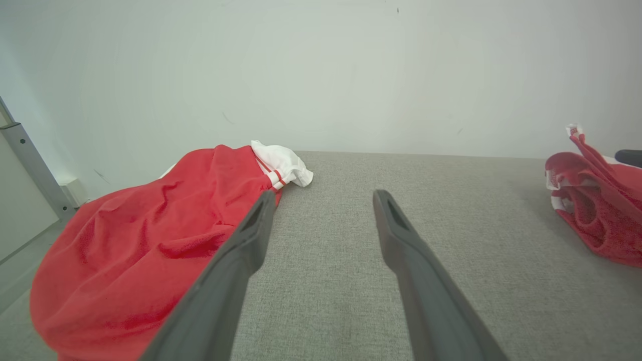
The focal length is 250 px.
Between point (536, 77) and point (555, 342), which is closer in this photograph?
point (555, 342)

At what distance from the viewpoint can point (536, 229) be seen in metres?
0.26

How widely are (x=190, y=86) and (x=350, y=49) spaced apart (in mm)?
400

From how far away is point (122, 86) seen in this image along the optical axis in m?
0.62

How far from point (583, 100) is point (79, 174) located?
1.44m

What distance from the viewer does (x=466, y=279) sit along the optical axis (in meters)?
0.21

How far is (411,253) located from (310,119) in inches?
22.45

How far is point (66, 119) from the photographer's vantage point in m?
0.69

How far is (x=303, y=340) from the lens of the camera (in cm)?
18.1

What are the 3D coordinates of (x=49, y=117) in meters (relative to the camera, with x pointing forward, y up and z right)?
(0.686, 0.219, -0.810)

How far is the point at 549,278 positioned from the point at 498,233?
2.33 inches

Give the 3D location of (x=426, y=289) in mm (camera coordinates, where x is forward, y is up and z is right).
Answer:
(71, -29, 32)

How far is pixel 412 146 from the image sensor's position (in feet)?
2.05

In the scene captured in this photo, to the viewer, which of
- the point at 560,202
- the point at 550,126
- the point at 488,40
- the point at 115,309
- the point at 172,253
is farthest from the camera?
the point at 550,126

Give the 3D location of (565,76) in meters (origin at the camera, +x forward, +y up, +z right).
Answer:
(0.509, 0.252, 0.543)

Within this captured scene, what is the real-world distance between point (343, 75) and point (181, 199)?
440 millimetres

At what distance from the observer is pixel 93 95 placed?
63.9 cm

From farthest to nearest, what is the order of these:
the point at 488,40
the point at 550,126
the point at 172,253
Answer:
the point at 550,126, the point at 488,40, the point at 172,253

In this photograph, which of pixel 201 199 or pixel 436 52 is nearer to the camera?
pixel 201 199

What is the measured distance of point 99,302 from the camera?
168 mm

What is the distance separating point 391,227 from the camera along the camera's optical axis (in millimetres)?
93

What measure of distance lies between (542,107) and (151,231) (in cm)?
78.9

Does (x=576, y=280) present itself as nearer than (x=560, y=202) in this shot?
Yes
